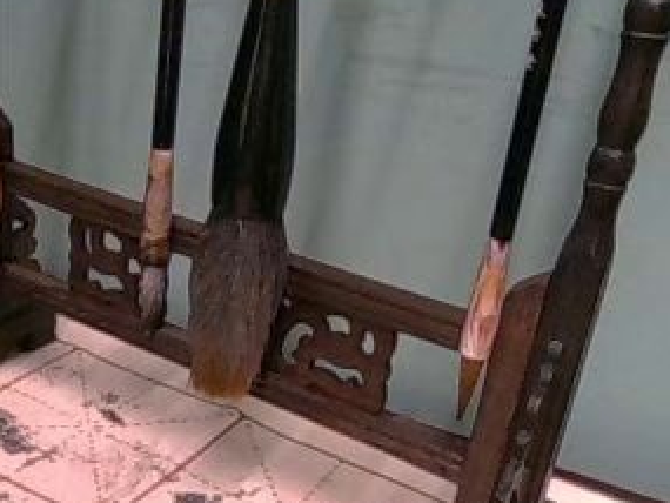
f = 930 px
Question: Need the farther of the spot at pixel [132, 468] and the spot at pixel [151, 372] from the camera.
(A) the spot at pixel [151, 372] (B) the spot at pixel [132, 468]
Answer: A

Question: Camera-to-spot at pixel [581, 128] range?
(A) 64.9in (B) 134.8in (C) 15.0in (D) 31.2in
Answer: C

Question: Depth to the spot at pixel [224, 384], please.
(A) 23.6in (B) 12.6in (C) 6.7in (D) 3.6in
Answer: B

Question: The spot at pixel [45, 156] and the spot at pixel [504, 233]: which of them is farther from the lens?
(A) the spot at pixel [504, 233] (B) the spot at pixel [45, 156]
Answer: B

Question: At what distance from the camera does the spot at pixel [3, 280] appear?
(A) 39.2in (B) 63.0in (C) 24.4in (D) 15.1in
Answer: D

